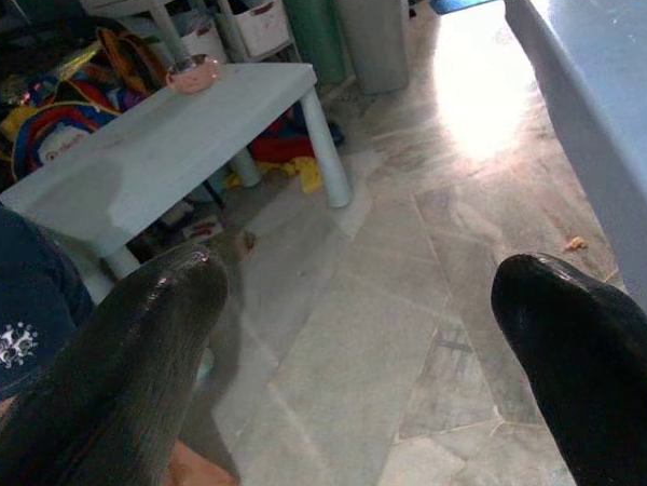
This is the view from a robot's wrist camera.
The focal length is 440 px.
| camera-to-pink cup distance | 1195 mm |
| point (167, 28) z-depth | 1473 mm |
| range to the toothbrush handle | no toothbrush handle visible |
